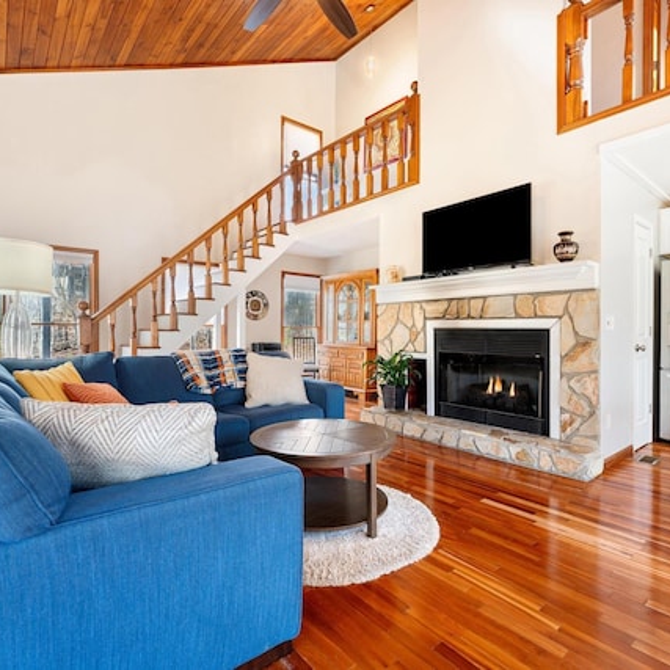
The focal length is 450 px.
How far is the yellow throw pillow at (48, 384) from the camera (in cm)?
242.0
